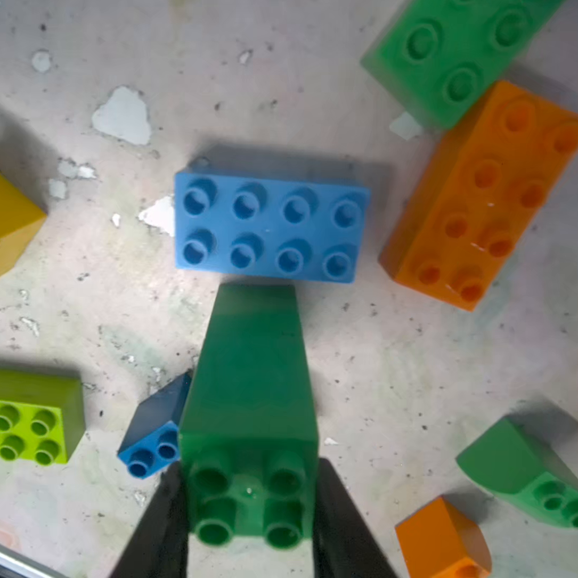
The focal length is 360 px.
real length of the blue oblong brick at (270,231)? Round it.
6 cm
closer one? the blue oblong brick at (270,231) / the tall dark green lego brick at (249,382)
the tall dark green lego brick
